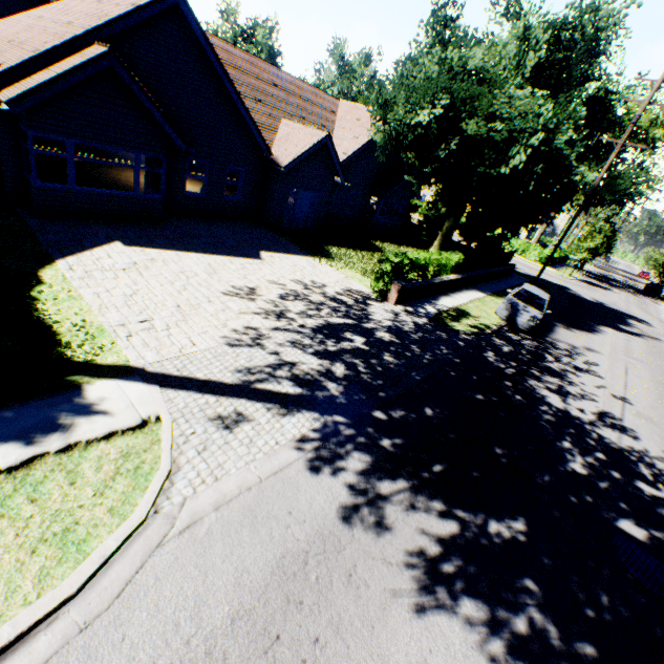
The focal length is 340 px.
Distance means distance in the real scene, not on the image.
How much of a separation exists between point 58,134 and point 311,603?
1431 centimetres

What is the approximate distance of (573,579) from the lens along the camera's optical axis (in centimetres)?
551

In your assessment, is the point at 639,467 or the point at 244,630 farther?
the point at 639,467

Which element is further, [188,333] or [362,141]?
[362,141]

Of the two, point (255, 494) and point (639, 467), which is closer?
point (255, 494)

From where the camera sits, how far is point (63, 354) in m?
6.41

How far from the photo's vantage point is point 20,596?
3413 millimetres

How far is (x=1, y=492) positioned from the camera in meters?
4.13

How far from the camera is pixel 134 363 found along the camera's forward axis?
6678mm

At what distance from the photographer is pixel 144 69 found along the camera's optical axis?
12208 millimetres

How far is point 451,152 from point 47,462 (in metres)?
19.7

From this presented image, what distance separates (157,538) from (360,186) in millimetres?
24125

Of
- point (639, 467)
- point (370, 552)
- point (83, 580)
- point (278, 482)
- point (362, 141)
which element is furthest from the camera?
point (362, 141)

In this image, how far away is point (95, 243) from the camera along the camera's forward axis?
10.8 meters

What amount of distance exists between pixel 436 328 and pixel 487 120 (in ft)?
36.0

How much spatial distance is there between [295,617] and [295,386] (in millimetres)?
4173

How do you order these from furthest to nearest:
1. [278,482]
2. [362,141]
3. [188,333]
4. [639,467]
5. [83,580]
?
[362,141] > [639,467] > [188,333] > [278,482] > [83,580]

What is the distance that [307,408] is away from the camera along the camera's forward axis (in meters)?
7.08

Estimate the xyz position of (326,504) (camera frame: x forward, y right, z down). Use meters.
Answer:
(5.36, -0.09, 2.74)

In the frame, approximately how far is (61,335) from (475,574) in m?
8.63

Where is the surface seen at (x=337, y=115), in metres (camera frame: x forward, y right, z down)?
(23.99, 0.37, -15.47)

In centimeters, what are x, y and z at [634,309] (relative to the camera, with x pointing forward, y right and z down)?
(3206, 2896, -212)

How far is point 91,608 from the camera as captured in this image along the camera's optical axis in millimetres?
3546
